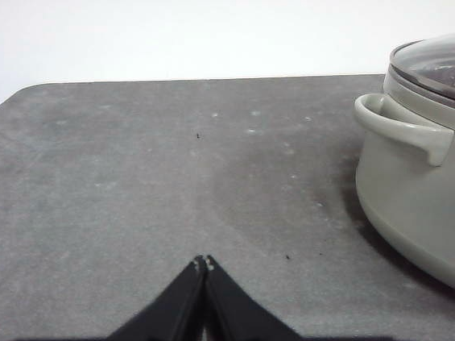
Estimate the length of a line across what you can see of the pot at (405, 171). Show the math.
True span ≈ 18.1 cm
Edge pixels: (404, 45), (404, 255)
Apparent span = 255 − 45 = 210 px
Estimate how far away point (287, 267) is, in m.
0.295
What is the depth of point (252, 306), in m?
0.092
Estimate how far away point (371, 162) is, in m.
0.301
